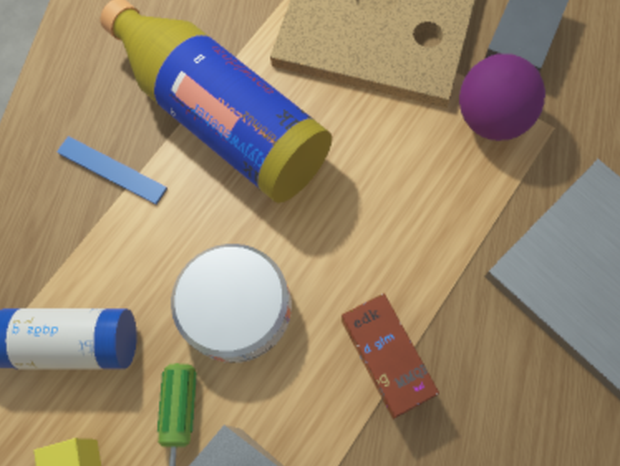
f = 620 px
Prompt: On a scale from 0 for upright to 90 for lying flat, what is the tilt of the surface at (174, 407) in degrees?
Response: 82°

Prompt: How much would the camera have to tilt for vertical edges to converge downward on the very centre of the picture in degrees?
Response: 20°

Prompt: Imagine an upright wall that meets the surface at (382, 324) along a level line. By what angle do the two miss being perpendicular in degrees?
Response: 0°

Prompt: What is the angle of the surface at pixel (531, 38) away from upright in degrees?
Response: 90°

